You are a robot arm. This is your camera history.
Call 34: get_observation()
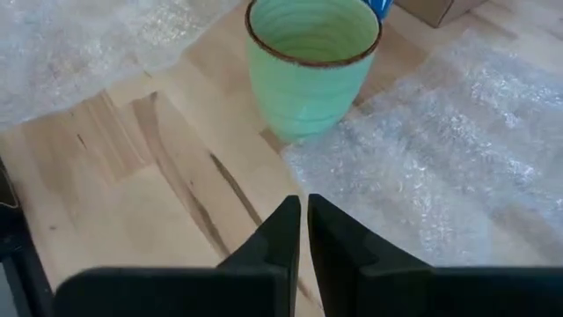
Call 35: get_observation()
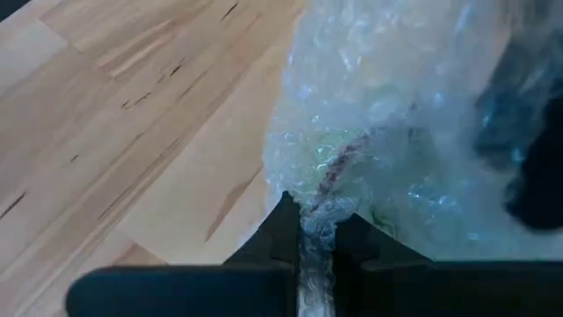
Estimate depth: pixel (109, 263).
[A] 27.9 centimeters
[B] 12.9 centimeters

B

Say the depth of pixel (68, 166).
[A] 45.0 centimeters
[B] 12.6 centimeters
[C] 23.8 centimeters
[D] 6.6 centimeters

B

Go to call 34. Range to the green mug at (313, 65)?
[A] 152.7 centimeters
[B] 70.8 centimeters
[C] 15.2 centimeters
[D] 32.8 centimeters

C

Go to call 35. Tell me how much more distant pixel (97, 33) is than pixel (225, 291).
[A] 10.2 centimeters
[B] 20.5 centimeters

A

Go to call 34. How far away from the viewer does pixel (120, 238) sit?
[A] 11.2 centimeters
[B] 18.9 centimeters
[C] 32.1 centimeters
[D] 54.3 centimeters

B

